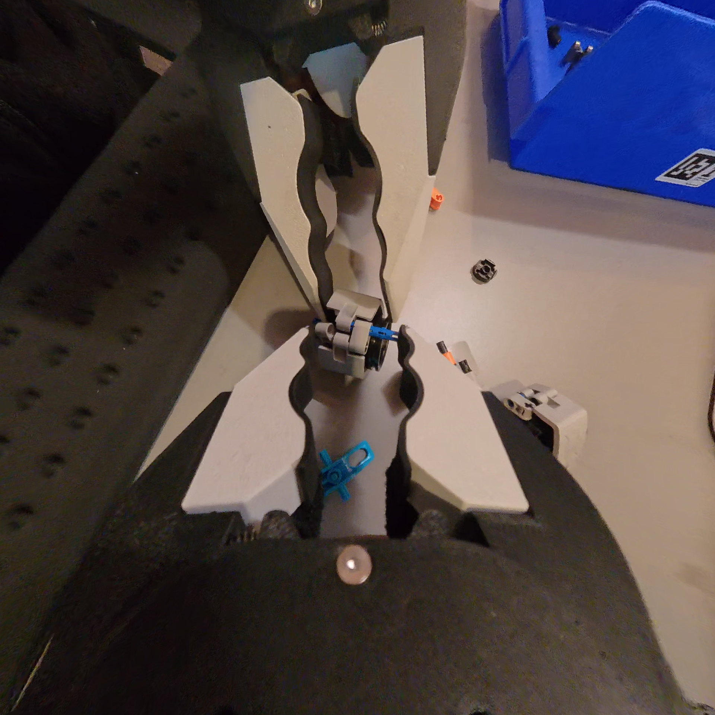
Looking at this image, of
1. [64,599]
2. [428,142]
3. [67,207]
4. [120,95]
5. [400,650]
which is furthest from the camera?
[120,95]

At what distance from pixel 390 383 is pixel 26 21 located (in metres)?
0.258

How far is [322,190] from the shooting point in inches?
6.35

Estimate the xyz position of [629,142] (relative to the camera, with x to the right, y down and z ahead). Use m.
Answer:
(0.189, -0.150, 0.209)

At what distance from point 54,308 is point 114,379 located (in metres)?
0.046

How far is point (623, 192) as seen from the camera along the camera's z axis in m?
0.254

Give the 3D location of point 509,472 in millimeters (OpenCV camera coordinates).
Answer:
(35, 27, 69)

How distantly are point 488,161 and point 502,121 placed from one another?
0.046 meters

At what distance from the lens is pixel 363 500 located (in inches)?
6.61

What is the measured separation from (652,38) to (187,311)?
0.273 metres

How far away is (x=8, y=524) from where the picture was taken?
0.408 ft

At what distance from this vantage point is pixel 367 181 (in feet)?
0.713

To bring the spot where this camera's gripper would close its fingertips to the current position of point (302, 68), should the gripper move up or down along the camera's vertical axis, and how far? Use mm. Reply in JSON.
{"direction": "up", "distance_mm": 101}

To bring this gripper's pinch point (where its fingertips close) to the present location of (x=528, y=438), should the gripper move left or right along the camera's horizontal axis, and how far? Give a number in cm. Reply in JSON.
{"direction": "right", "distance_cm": 4.4}

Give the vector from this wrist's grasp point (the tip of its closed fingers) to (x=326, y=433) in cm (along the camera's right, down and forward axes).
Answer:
(-1.8, 5.9, 2.1)

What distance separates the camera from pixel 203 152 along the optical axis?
0.179 meters

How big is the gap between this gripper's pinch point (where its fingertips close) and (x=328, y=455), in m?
0.075

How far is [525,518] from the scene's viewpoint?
0.061m

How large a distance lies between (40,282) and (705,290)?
0.449 meters

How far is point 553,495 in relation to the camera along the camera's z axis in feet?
0.211

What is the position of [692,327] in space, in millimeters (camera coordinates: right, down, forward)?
(259, -23, 232)

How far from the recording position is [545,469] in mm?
70

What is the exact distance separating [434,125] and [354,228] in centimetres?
10.4

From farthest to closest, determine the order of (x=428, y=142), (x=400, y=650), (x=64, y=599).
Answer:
(x=64, y=599), (x=428, y=142), (x=400, y=650)

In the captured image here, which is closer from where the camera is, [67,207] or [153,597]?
[153,597]

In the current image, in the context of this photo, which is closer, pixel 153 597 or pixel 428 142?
pixel 153 597

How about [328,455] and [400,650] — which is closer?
[400,650]
